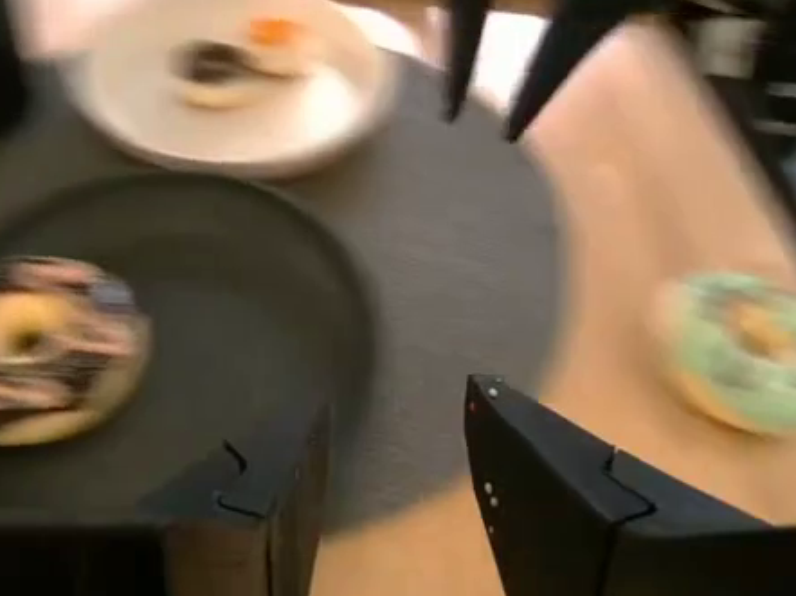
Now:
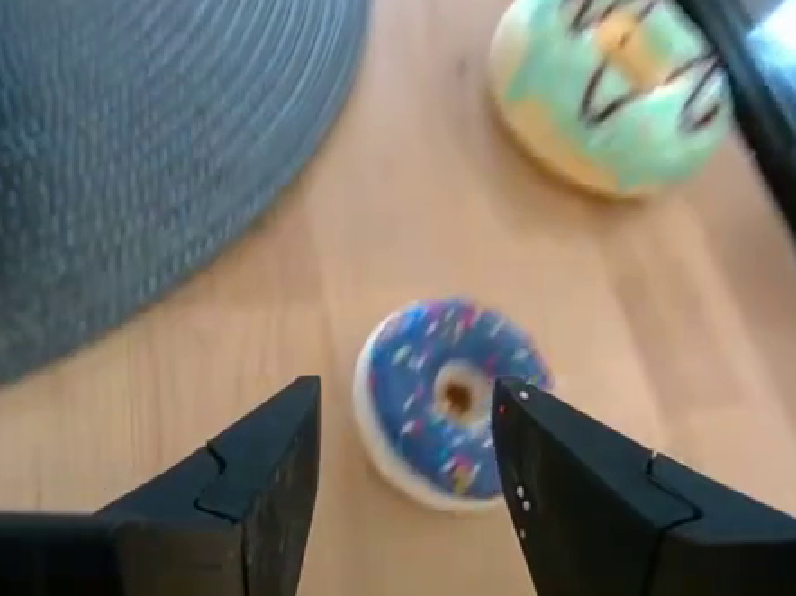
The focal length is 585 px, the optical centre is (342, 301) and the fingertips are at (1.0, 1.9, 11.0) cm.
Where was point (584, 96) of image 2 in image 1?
[715, 360]
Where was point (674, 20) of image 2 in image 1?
out of view
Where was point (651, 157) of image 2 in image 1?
[774, 407]
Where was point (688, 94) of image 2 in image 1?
out of view
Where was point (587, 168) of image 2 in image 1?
[725, 410]
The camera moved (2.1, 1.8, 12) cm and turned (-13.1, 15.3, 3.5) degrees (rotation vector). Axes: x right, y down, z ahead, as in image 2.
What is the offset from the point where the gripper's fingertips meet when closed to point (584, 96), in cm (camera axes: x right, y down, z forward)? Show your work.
In image 1: (715, 360)
Lens distortion: small
Without the rotation = (715, 360) rotated by (13.1, -15.3, -3.5) degrees = (523, 210)
Disparity in y = 210 − 96 = 114 px
Pixels from centre = 210 − 301 = -91 px
Depth = (focal length × move down − pixels from centre × move ahead) ÷ disparity = (585 × 1.8 − (-91) × 12) ÷ 114 = (1053 − (-1092)) ÷ 114 = 2145 ÷ 114 = 18.8 cm
Right of the camera ≈ 7.9 cm
Down from the camera ≈ -6.7 cm
Offset = (right, down, depth) − fingertips = (7.9, -6.7, 18.8) − (1.0, 1.9, 11.0) = (6.9, -8.6, 7.8) cm
Between the fingers? no
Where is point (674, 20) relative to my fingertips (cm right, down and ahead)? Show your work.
In image 1: out of view, so can't triangulate
Depth ≈ 19.8 cm
Right of the camera ≈ 11.4 cm
Down from the camera ≈ -9.6 cm
Offset = (right, down, depth) − fingertips = (11.4, -9.6, 19.8) − (1.0, 1.9, 11.0) = (10.4, -11.5, 8.8) cm
Between the fingers? no
